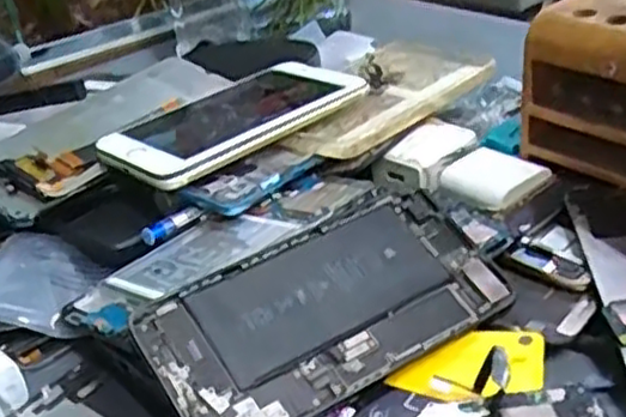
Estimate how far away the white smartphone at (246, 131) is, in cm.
47.8
